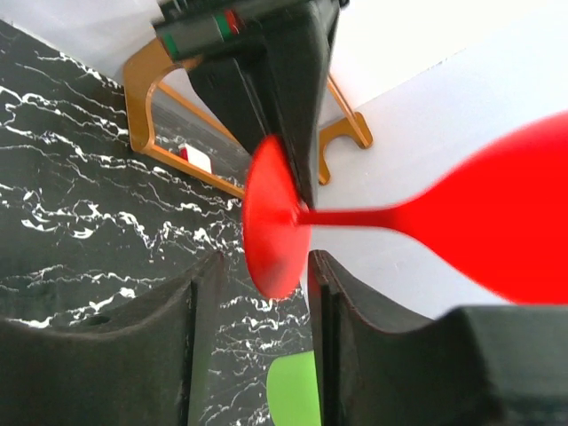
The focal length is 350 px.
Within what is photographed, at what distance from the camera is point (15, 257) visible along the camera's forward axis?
1.111ft

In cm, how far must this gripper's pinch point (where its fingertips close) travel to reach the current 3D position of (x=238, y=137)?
5.3

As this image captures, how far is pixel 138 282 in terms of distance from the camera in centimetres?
45.4

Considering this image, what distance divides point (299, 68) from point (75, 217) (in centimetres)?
38.6

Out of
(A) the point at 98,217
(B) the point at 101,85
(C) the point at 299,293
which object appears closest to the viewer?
(A) the point at 98,217

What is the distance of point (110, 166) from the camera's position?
0.490m

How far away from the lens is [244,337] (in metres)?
0.600

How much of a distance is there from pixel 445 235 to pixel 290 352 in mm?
650

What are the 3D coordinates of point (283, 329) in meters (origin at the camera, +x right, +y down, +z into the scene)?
(-0.002, 0.235, 0.723)

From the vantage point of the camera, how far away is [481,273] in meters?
0.117

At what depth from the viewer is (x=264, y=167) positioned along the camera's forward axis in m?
0.139

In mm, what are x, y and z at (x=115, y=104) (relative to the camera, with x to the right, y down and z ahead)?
(-267, -177, 549)

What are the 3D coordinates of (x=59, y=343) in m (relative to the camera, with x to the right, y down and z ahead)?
(-0.028, 0.016, 0.043)

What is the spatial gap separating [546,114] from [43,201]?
35.54 inches

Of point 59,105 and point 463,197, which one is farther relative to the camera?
point 59,105

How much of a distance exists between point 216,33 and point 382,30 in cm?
67.3

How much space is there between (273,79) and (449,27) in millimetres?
778

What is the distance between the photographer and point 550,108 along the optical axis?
718mm

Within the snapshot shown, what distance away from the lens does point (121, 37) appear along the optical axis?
1.815ft

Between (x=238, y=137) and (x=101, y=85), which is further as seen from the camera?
(x=101, y=85)

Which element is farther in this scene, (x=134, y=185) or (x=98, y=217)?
(x=134, y=185)

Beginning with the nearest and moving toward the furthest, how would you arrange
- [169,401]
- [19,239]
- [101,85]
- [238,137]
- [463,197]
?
1. [169,401]
2. [463,197]
3. [238,137]
4. [19,239]
5. [101,85]

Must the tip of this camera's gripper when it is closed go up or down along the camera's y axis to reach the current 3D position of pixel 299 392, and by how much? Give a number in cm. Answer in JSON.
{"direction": "down", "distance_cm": 16.1}

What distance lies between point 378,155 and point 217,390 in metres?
0.640

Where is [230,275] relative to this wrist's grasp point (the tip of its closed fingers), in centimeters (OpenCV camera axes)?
(-9.1, 9.1, 48.8)

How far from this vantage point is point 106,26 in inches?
20.80

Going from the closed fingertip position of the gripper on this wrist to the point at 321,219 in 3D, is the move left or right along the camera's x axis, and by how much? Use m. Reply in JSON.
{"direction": "right", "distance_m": 0.024}
